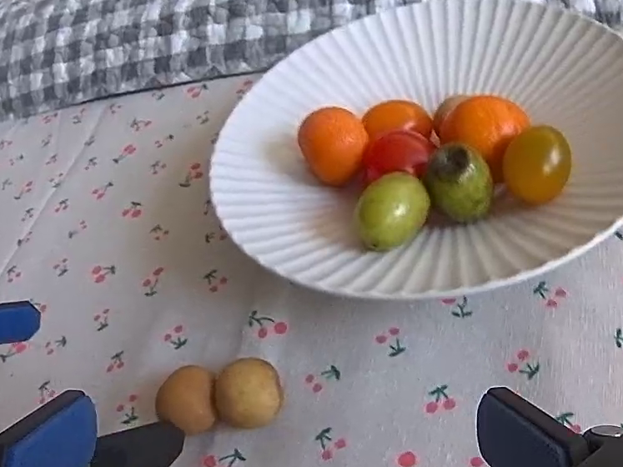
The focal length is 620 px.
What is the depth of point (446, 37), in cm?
33.7
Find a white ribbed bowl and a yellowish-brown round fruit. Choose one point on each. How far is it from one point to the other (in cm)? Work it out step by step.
White ribbed bowl: pixel (580, 82), depth ~ 27.9 cm
Yellowish-brown round fruit: pixel (247, 394), depth ~ 23.5 cm
Gap in the image plane ~ 21.3 cm
Depth gap = 27.9 - 23.5 = 4.4 cm
Straight-line distance = sqrt(gap in the image plane**2 + depth gap**2) = sqrt(21.3**2 + 4.4**2) = 21.7 cm
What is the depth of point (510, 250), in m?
0.22
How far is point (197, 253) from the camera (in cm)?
32.4
